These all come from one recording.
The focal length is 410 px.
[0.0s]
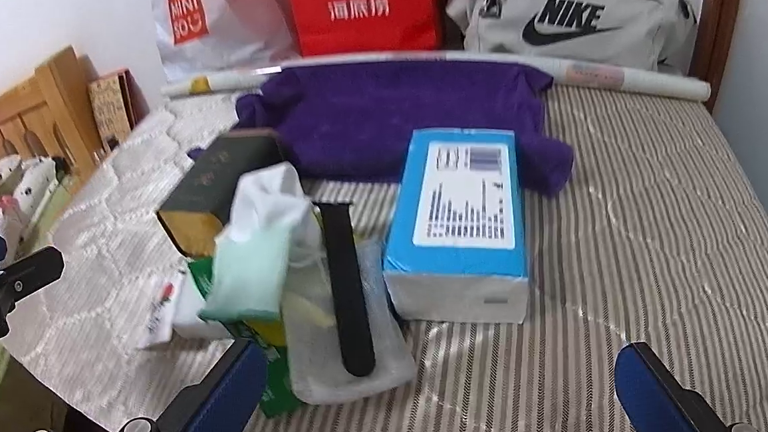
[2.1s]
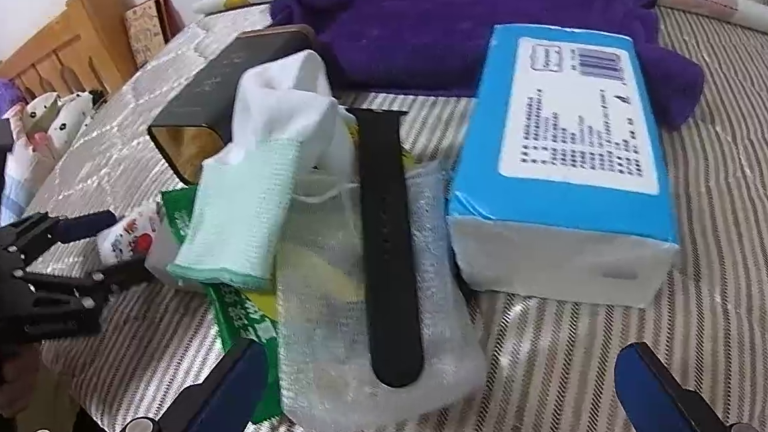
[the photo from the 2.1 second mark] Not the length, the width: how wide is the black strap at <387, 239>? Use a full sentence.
A gripper closing on the black strap at <387, 239> needs an opening of about 2.1 cm.
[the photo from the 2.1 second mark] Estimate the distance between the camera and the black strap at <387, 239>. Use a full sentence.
From where the picture was taken, the black strap at <387, 239> is about 16.6 cm away.
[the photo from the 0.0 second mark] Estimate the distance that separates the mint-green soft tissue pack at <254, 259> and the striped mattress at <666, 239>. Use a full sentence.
distance from the mint-green soft tissue pack at <254, 259> to the striped mattress at <666, 239> is roughly 33.5 cm
